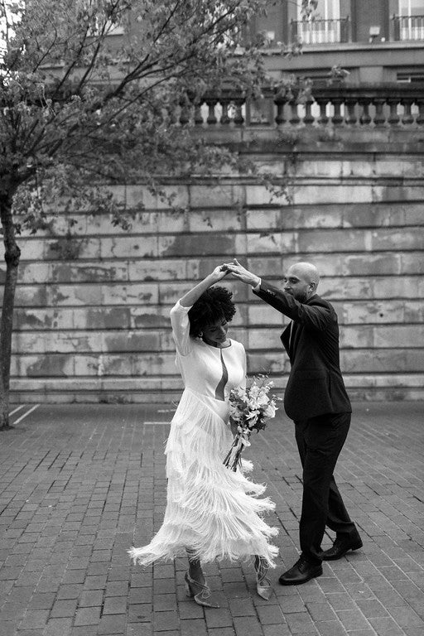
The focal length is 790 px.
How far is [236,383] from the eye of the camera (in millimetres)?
4883

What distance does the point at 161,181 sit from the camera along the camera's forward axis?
1422 cm

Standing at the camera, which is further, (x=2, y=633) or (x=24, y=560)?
(x=24, y=560)

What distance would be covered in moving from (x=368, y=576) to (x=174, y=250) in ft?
34.8

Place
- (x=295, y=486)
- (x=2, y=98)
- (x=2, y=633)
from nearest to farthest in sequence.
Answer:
(x=2, y=633) → (x=295, y=486) → (x=2, y=98)

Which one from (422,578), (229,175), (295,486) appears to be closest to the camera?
(422,578)

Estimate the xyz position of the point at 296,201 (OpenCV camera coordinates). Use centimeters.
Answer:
(162, -225, 1516)

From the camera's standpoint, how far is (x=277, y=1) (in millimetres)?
11219

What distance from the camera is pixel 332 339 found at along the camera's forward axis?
5176 millimetres

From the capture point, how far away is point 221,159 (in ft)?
43.4

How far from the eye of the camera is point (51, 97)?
11.7m

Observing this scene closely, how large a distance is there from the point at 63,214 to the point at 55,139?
3.59 meters

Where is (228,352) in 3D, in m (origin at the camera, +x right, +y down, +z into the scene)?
(0.10, 0.21, 4.90)

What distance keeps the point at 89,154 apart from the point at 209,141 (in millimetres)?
3085

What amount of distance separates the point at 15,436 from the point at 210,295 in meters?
7.27

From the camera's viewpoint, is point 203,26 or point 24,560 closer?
point 24,560

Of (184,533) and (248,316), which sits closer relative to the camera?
(184,533)

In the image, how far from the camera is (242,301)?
15031mm

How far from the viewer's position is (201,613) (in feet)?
14.9

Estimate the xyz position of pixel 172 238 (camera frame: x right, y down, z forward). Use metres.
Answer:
(-0.75, -1.53, 15.07)

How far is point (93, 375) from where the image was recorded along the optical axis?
594 inches

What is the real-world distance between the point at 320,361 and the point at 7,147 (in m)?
7.28

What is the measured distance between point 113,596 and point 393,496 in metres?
3.37
